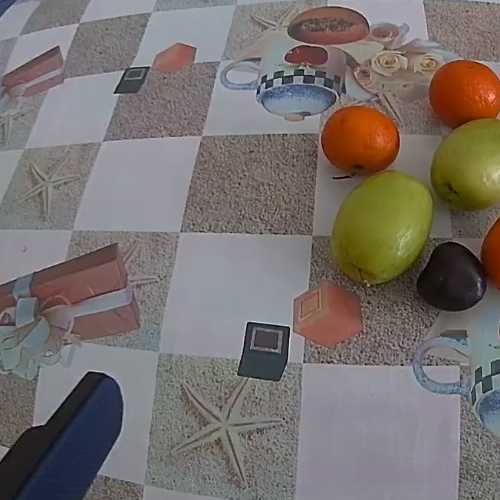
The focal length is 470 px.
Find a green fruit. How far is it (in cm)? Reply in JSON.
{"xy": [379, 232], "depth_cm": 18.4}
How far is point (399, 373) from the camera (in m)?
0.190
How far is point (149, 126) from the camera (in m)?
0.267
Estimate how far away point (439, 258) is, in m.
0.192
